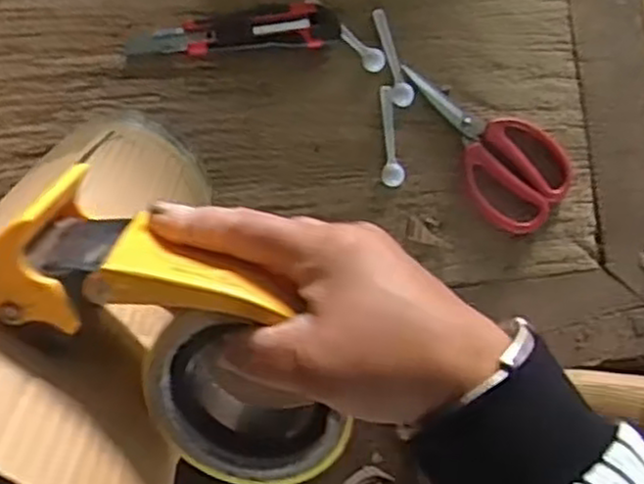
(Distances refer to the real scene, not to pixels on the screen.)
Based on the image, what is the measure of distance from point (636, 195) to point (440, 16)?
0.812 ft

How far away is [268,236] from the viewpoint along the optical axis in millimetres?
299

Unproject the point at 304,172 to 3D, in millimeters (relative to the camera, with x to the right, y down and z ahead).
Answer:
(-16, -62, 671)

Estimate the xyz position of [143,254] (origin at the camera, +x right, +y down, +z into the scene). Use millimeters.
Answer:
(-73, 5, 303)

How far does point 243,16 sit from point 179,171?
194 mm

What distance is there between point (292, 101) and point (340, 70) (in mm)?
52

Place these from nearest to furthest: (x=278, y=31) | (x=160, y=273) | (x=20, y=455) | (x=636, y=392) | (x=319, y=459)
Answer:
(x=20, y=455)
(x=160, y=273)
(x=319, y=459)
(x=278, y=31)
(x=636, y=392)

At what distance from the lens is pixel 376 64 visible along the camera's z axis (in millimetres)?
674

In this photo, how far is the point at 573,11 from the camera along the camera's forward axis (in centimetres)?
71.2

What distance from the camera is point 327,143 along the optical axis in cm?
67.1

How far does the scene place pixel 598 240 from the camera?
712 millimetres

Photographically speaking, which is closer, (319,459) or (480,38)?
(319,459)

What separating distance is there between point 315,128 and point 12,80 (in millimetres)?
263

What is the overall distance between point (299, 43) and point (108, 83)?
0.171m

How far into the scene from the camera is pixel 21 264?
286mm

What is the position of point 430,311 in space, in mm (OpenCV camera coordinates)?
(41, 26, 282)

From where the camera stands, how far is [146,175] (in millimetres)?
485

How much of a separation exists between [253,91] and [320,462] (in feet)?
1.341

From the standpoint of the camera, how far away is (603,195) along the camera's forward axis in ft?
2.331

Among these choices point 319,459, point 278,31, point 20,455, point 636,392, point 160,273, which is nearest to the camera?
point 20,455

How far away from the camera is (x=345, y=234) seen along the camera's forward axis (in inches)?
11.60

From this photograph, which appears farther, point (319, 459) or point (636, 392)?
point (636, 392)

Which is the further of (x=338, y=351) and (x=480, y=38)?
(x=480, y=38)
